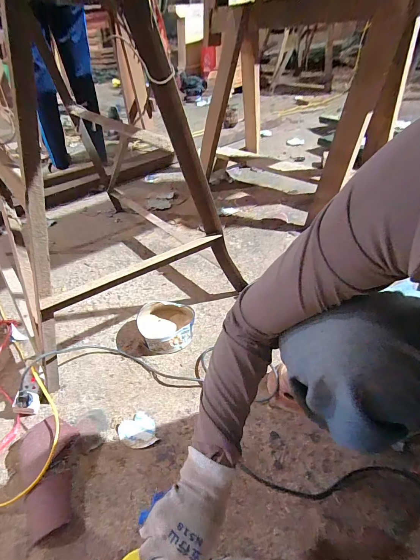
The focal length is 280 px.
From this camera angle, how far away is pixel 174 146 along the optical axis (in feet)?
1.988

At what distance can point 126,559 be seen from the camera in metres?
0.305

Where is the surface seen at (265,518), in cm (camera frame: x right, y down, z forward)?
(9.2, 41.2, 44.4)

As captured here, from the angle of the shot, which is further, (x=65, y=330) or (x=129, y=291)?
(x=129, y=291)

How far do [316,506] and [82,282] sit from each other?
0.860 meters

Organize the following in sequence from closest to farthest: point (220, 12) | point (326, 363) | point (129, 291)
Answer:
point (326, 363) → point (129, 291) → point (220, 12)

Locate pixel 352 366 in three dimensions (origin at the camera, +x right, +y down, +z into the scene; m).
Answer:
(0.129, 0.086, 0.279)

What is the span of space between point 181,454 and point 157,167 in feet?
5.183

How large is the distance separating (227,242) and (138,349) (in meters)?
0.590

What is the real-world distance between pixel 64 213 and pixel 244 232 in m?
0.831

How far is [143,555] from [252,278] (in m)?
0.782

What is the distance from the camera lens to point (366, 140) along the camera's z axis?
113.7 centimetres

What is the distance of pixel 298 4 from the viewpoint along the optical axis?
4.151 ft

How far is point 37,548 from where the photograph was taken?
36.4 centimetres

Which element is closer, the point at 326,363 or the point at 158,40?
the point at 326,363

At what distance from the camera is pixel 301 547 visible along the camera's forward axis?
415 mm

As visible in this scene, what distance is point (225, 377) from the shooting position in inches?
14.07

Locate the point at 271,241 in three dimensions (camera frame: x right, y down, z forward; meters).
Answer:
(0.211, -0.124, 1.144)

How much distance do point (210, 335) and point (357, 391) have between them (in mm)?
503

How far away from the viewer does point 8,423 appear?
1.721 feet

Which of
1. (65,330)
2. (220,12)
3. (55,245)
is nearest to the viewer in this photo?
(65,330)

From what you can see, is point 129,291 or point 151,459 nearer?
point 151,459

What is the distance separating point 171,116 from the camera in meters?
0.564
